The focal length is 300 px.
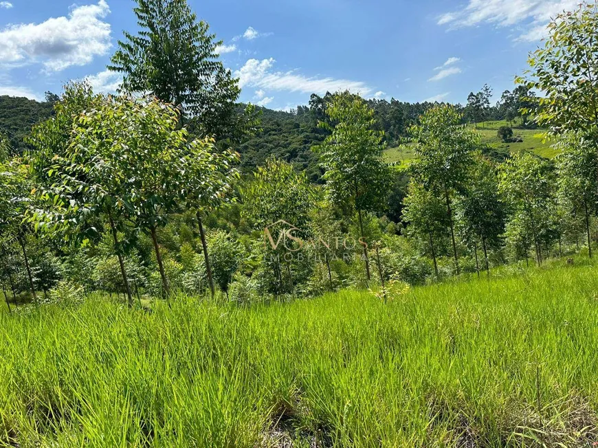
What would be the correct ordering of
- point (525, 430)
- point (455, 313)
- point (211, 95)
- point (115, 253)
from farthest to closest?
point (211, 95)
point (115, 253)
point (455, 313)
point (525, 430)

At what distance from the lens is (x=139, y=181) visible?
15.0 ft

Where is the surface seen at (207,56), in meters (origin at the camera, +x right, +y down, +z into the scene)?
(-2.28, -4.19, 7.55)

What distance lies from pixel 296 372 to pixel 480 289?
5280 millimetres

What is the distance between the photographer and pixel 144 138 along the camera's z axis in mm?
4598

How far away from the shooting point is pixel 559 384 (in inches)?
73.9

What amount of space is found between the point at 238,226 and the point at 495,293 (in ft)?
161

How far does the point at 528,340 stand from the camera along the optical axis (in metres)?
2.50

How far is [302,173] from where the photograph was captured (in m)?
13.1

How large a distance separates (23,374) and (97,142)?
322cm

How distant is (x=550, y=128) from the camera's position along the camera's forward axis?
5.99 m

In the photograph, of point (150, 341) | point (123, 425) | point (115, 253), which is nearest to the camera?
point (123, 425)

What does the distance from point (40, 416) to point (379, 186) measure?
10344 millimetres

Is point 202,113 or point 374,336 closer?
point 374,336

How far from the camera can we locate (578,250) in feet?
108

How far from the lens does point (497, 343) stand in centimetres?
246

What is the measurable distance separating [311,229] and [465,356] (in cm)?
1143

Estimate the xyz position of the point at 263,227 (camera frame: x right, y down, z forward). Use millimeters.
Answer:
(-1552, 166, 13227)

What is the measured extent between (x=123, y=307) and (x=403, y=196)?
226ft

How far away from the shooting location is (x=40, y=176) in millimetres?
7652

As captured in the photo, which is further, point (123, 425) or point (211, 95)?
point (211, 95)

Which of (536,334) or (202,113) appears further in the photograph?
(202,113)

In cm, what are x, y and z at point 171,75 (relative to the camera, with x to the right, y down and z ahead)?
(-307, -358, 727)
